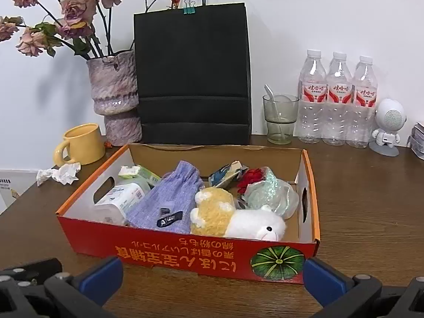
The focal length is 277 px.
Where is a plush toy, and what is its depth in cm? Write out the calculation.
Position in the image: (239, 219)
Edge pixels: (191, 209), (281, 218)
Apparent size = √((281 - 191)² + (218 - 209)²) = 90 px
Actual size ≈ 11.3 cm
Distance = focal length × actual size / apparent size = 277 × 11.3 / 90 = 34.8 cm
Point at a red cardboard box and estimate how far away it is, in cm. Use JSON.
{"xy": [183, 256], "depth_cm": 31.3}
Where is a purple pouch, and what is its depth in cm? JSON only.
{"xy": [172, 197], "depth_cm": 42.0}
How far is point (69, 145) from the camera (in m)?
0.592
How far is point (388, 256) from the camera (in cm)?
32.4
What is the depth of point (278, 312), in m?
0.278
